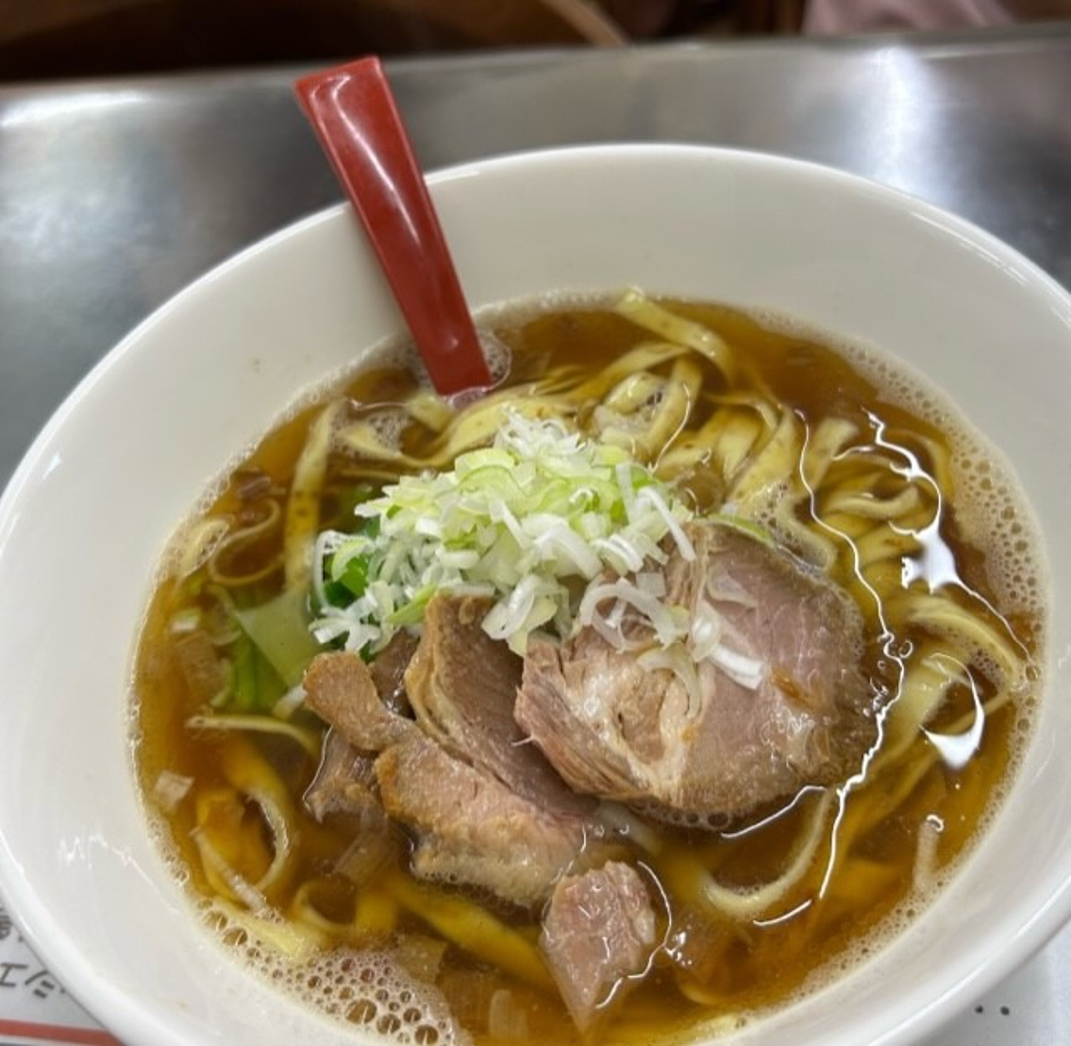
From the image, the width of the browned pork slice at (x=730, y=703) is estimated at 4.9 centimetres.
